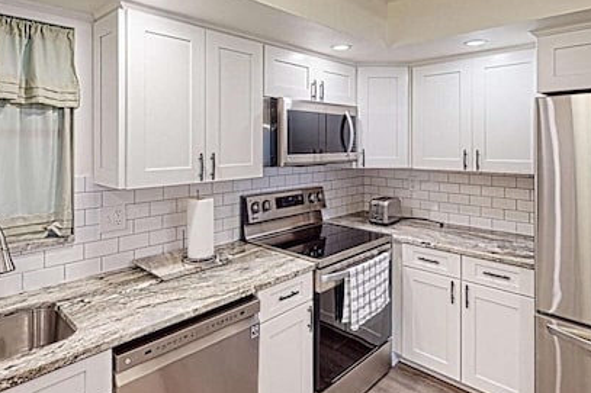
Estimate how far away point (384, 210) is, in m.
3.355
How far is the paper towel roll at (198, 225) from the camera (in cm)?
227.7
